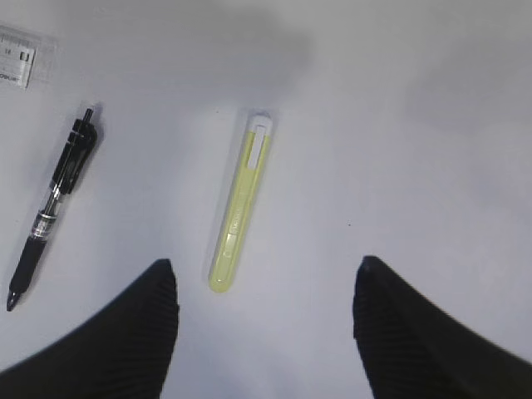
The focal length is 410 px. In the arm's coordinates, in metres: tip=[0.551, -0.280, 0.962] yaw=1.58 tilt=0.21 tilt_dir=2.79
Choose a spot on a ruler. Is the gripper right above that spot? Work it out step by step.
Ruler: pixel (17, 50)
Where the gripper would land: (242, 166)
Error right in the picture ≈ -0.136 m
Error up in the picture ≈ 0.074 m
Picture right, in the arm's axes = (cos(yaw), sin(yaw)) = (cos(1.58), sin(1.58)) = (-0.009, 1.000)
Picture up, in the arm's axes = (-sin(yaw), cos(yaw)) = (-1.000, -0.009)
Move = error right × picture right + error up × picture up = -0.136 × (-0.009, 1.000) + 0.074 × (-1.000, -0.009) = (-0.073, -0.137) m
Target = tip + move = (0.551, -0.280) + (-0.073, -0.137) = (0.478, -0.417) m
Length of the move = √((-0.073)² + (-0.137)²) = 0.155 m
Lined up (within 0.02 m)? 0.155 ≥ 0.02, so no
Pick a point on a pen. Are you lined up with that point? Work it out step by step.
Pen: pixel (81, 137)
Where the gripper would land: (242, 166)
Error right in the picture ≈ -0.102 m
Error up in the picture ≈ 0.021 m
Picture right, in the arm's axes = (cos(yaw), sin(yaw)) = (cos(1.58), sin(1.58)) = (-0.009, 1.000)
Picture up, in the arm's axes = (-sin(yaw), cos(yaw)) = (-1.000, -0.009)
Move = error right × picture right + error up × picture up = -0.102 × (-0.009, 1.000) + 0.021 × (-1.000, -0.009) = (-0.020, -0.102) m
Target = tip + move = (0.551, -0.280) + (-0.020, -0.102) = (0.531, -0.382) m
Length of the move = √((-0.020)² + (-0.102)²) = 0.104 m
Lined up (within 0.02 m)? 0.104 ≥ 0.02, so no
